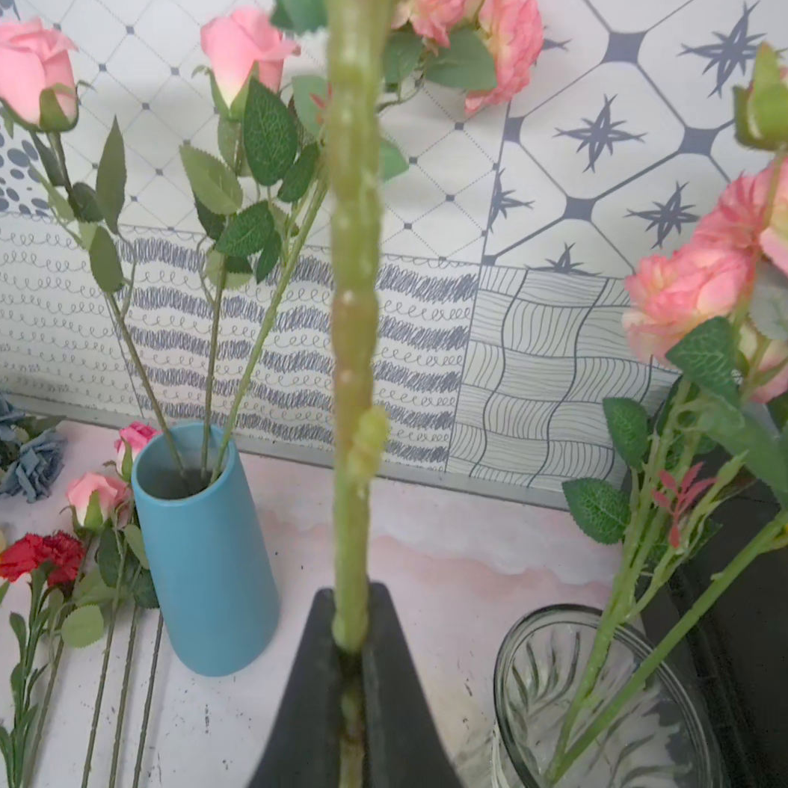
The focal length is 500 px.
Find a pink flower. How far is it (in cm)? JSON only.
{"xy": [511, 19], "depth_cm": 28.7}
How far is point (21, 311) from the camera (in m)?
0.627
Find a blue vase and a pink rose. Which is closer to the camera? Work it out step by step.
Blue vase: at (207, 552), depth ≈ 34.9 cm
Pink rose: at (22, 51), depth ≈ 28.8 cm
Comparison: 28.8 < 34.9
Answer: pink rose
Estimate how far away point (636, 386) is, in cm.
49.8
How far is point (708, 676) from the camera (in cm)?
34.2
